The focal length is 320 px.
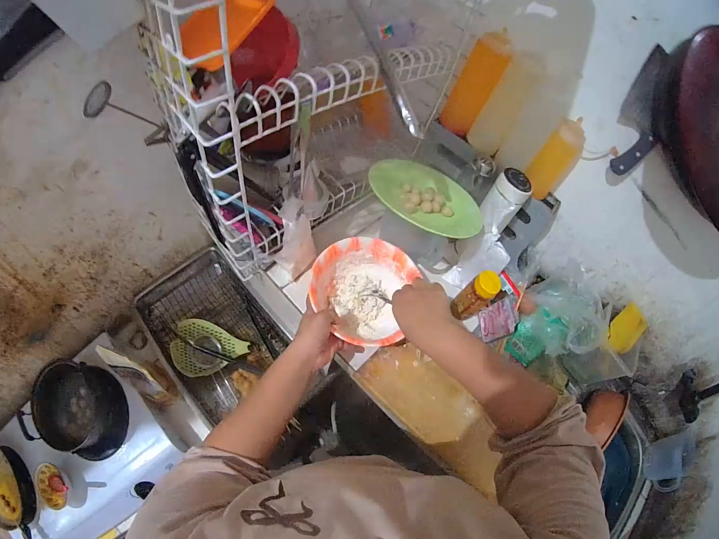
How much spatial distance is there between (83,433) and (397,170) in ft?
2.728

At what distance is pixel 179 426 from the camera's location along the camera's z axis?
0.591 meters

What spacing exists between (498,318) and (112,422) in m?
0.820

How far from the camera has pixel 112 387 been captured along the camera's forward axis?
0.502m

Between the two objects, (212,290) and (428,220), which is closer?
(428,220)

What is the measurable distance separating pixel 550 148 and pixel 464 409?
1.531 feet

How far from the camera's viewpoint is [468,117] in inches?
21.08

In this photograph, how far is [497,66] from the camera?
0.436 m

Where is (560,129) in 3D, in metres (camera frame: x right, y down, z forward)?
(0.334, -0.230, 0.413)

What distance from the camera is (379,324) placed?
1.797ft

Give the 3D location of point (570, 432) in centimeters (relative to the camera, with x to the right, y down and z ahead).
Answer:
(24.2, 17.4, 26.6)

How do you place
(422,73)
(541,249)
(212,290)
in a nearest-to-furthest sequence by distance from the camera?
(422,73)
(541,249)
(212,290)

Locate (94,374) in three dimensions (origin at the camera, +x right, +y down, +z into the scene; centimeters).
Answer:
(-57.4, 22.5, 49.5)

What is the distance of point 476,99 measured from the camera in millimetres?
501

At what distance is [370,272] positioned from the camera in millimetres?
575

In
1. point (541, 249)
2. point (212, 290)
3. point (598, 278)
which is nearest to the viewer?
point (598, 278)

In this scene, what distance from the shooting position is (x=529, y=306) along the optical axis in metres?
0.584

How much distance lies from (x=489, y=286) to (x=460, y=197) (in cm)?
16.2

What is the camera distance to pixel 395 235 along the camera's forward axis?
622mm

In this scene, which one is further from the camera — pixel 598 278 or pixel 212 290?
pixel 212 290

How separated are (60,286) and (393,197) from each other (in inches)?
26.64

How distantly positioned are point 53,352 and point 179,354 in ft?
1.205
